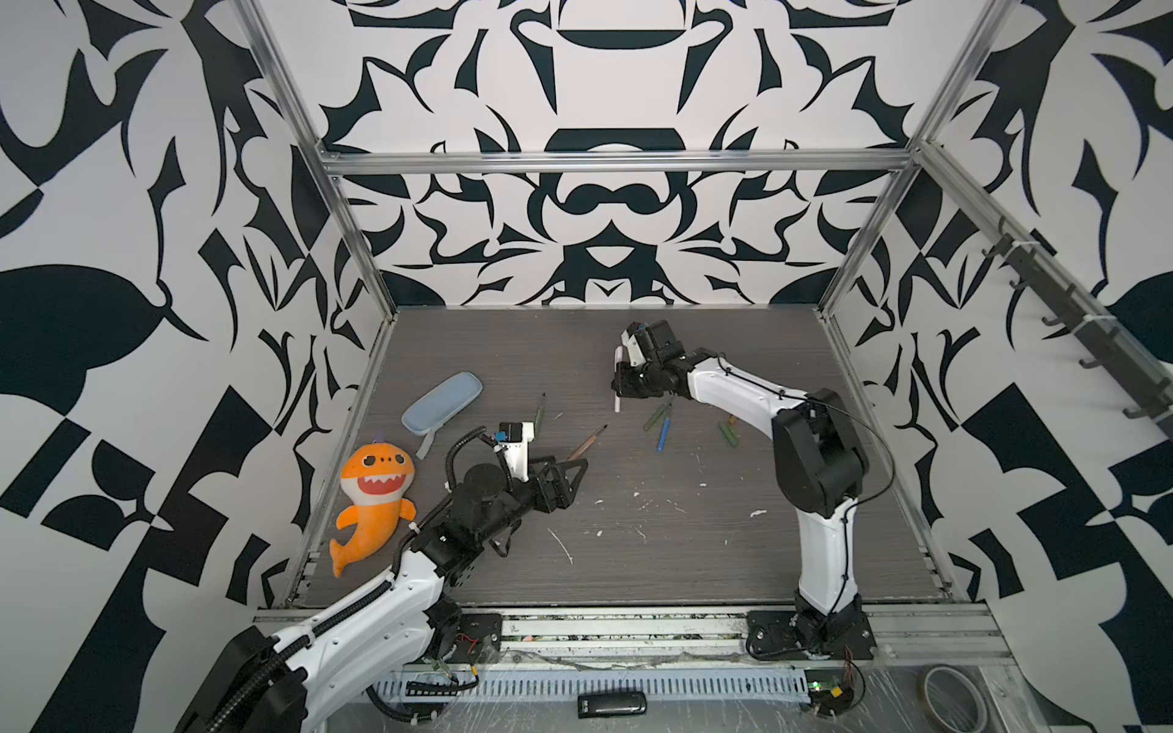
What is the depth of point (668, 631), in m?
0.76
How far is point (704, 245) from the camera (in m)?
1.14
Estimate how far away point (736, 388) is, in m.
0.64
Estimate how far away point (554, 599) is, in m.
0.79
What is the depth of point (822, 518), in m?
0.56
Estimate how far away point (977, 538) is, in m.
0.80
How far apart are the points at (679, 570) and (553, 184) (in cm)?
82.5
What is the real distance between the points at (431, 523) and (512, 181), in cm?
72.7
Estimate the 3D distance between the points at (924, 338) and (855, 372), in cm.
25.2
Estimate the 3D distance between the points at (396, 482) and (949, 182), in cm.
115.3
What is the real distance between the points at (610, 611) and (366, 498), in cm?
47.9
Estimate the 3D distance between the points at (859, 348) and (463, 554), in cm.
105.5
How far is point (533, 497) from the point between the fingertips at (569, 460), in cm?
10.8
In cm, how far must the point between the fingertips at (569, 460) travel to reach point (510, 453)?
11.9
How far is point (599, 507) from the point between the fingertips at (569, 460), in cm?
16.0
